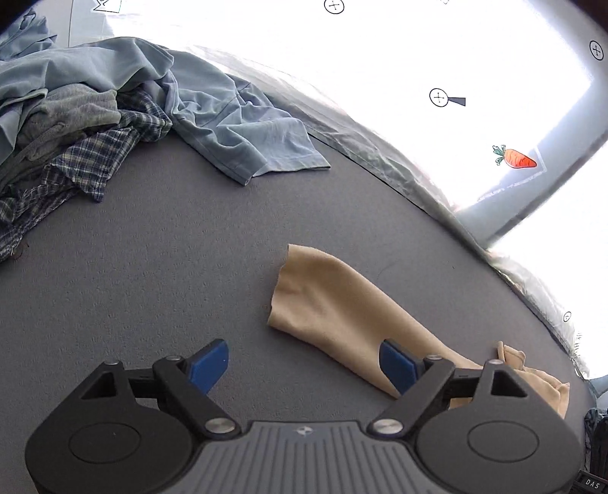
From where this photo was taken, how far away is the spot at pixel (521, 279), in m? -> about 0.42 m
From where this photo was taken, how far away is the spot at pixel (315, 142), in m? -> about 0.37 m
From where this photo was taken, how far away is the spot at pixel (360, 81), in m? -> about 0.32 m
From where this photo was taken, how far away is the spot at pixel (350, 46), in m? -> about 0.28 m
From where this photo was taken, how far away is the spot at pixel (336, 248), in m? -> about 0.27 m
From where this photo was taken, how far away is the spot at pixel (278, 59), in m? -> about 0.33 m
